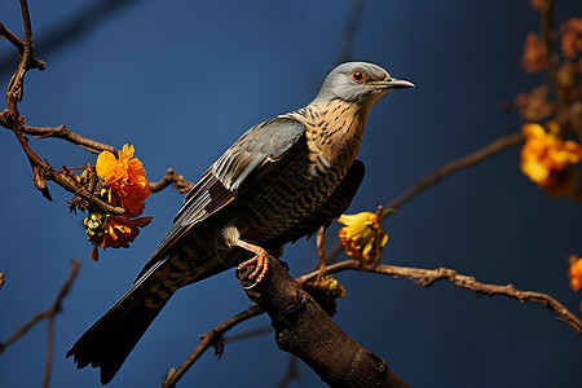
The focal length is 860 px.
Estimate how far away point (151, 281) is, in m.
0.600
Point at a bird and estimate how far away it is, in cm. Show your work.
Position in the image: (250, 204)
Edge pixels: (76, 365), (389, 75)
Span in the image = sqrt((389 - 76)**2 + (365 - 75)**2) = 427 px
Actual span ~ 29.5 cm
Distance from the camera = focal length * actual span / span in the image = 860 * 29.5 / 427 = 59.4 cm
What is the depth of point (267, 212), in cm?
59.0
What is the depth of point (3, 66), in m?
0.744
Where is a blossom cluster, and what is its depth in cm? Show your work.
Position in the image: (122, 195)
Edge pixels: (96, 260), (128, 145)
Span in the image = sqrt((128 - 96)**2 + (260 - 145)**2) = 119 px
Actual span ~ 7.3 cm
Distance from the camera = focal length * actual span / span in the image = 860 * 7.3 / 119 = 52.8 cm
